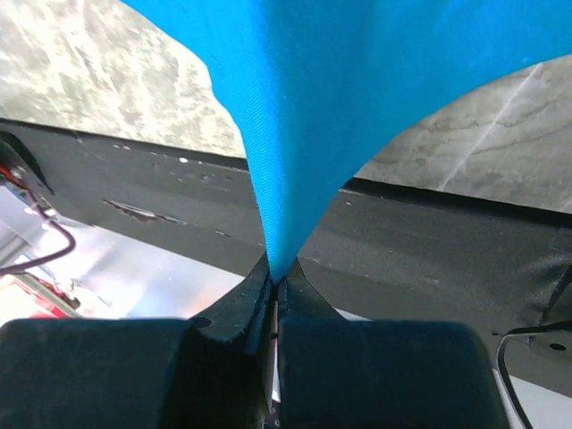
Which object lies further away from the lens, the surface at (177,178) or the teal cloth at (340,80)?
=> surface at (177,178)
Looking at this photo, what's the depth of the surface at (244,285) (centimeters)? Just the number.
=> 10.2
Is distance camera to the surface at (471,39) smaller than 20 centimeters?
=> Yes.
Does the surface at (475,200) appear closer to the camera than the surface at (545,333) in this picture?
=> Yes.
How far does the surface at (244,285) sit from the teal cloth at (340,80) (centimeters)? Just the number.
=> 7.1
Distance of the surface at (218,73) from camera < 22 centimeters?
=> Yes.
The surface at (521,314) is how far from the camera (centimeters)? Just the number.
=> 16.7
